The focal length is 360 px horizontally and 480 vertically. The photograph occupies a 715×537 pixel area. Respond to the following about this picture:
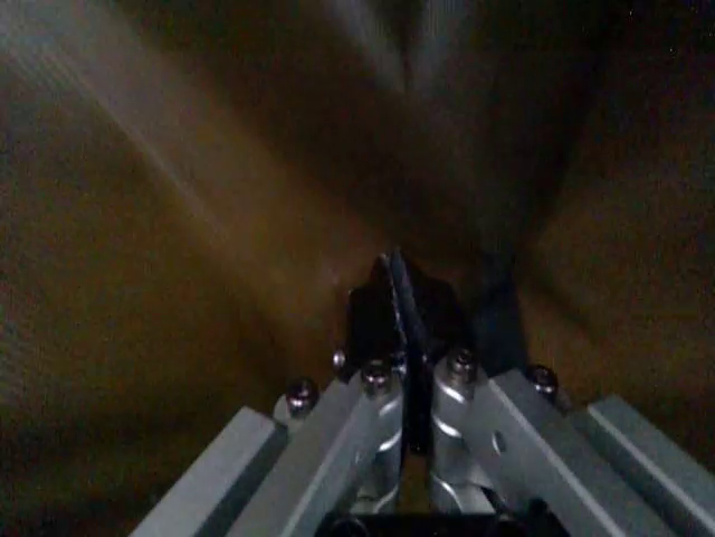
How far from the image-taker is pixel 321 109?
0.10 m

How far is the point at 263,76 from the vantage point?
95 mm

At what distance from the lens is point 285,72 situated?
9.5 centimetres
